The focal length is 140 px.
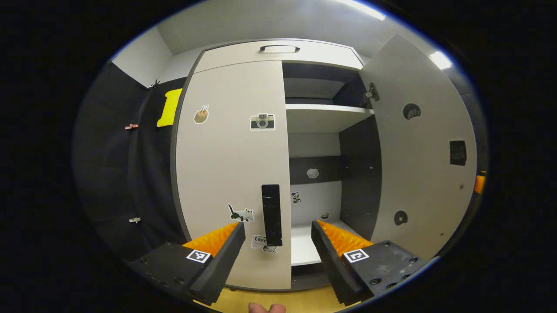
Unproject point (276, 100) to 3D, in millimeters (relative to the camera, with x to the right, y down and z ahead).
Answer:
(-1, -140, 274)

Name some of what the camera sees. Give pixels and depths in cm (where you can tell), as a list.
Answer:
- shoe cabinet (243, 54)
- pale floor panel (304, 243): 38.9 cm

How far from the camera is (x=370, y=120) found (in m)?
0.314

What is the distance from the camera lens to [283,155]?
0.268 meters

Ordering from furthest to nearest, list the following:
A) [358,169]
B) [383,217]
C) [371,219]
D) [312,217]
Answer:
[312,217] → [358,169] → [371,219] → [383,217]

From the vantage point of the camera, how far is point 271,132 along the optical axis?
270 mm

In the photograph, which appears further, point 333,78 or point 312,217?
point 312,217

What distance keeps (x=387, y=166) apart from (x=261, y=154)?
0.935ft

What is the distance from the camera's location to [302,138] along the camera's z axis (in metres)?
0.588

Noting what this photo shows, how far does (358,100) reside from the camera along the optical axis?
348 millimetres

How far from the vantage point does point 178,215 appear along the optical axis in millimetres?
252

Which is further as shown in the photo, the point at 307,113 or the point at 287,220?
the point at 307,113

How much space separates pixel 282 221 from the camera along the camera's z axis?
259 mm

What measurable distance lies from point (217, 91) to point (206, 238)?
0.328m

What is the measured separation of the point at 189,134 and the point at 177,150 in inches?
2.03

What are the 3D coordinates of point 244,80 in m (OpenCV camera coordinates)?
(-0.078, -0.211, 0.276)

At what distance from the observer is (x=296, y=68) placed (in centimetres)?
32.4

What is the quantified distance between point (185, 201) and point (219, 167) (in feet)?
0.434
